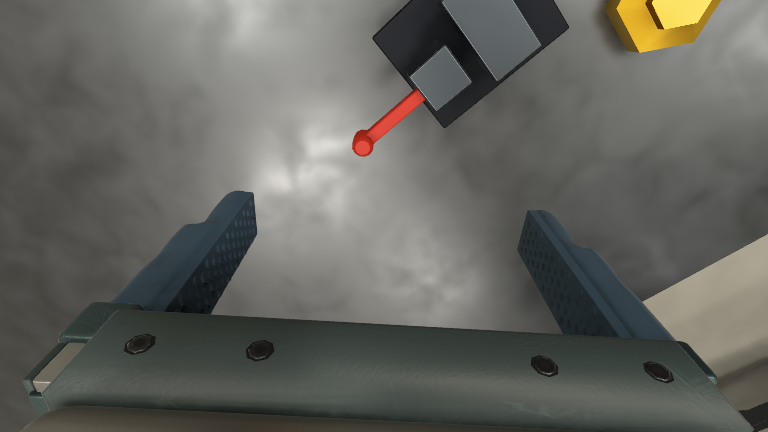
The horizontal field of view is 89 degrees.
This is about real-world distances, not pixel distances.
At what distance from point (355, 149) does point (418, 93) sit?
0.066 m

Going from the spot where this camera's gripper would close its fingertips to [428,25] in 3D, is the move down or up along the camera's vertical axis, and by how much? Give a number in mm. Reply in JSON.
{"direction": "up", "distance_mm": 172}

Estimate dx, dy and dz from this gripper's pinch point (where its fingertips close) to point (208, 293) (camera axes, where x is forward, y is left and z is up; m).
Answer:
(-0.044, 0.056, -0.021)

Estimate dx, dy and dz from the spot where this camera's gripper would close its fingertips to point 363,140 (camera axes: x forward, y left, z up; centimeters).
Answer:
(15.2, 1.9, 6.3)

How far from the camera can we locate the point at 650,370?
7.0cm

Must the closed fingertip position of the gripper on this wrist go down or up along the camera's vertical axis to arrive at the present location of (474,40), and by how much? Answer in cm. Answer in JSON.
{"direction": "up", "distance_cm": 14.4}

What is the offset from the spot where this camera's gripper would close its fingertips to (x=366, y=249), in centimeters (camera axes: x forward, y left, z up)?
(34.5, 2.5, -4.1)

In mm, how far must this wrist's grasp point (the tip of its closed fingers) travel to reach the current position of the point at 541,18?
288

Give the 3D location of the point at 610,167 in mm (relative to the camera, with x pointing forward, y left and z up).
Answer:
(456, -264, 56)

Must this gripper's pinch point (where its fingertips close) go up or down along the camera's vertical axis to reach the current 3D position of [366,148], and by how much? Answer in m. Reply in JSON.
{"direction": "up", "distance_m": 0.057}

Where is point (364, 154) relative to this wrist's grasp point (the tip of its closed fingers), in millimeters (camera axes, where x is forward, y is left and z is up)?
(157, 18, 53)

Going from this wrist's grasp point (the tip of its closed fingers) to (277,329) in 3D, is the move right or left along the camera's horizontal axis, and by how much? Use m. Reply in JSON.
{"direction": "left", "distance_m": 0.022}

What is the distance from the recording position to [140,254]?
513 millimetres

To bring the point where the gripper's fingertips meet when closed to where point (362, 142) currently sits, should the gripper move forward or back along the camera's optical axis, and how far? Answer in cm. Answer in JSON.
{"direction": "forward", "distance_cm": 15.2}

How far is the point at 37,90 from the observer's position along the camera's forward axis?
41.9 cm

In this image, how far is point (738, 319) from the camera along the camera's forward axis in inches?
67.93

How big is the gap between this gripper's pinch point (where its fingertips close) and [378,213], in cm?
32.1

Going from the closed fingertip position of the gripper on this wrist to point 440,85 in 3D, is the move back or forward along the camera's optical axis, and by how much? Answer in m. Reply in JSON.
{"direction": "forward", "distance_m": 0.136}
